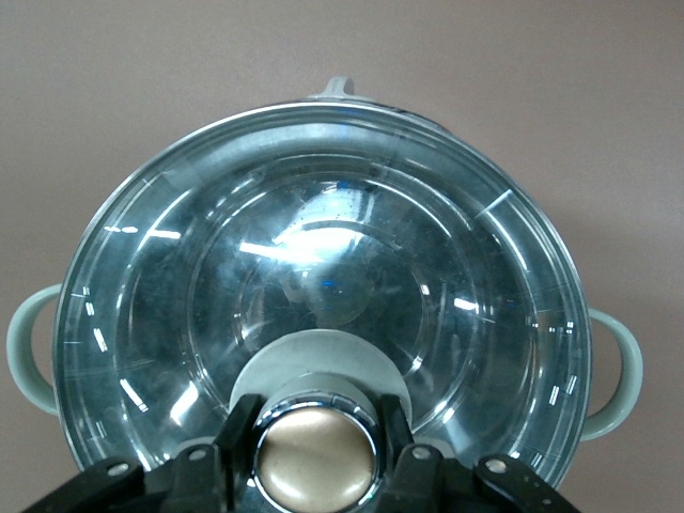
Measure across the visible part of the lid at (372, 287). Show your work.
Real size ≈ 22.9 cm
Opposite edges: (67, 276), (582, 296)
Apparent size = √((582 - 67)² + (296 - 276)²) = 515 px
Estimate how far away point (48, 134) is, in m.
0.302
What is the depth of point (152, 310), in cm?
20.2
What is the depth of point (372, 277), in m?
0.221
